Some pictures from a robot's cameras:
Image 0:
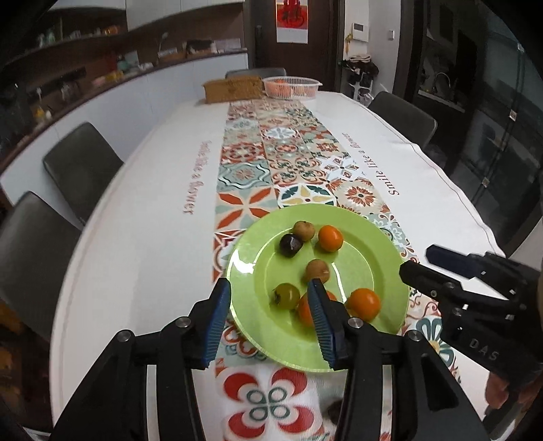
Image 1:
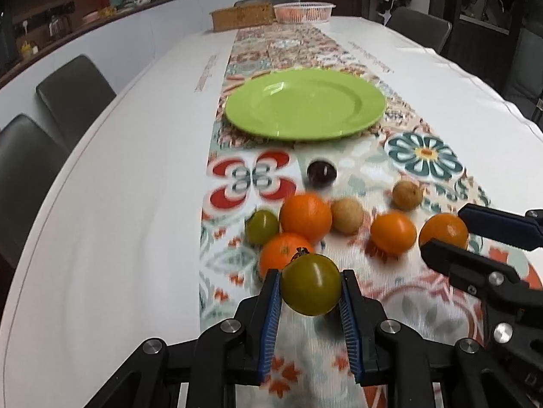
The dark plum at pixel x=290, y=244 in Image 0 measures twenty-six millimetres across.
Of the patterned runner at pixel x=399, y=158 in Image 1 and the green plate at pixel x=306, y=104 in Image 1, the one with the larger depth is the green plate.
